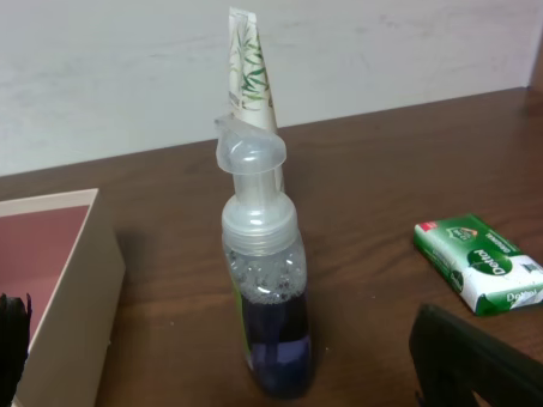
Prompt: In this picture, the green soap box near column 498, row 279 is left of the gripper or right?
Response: That's right.

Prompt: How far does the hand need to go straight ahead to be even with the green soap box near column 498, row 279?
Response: 0.152m.

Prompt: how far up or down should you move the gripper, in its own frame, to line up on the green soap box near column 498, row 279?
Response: Go 0.100m down.

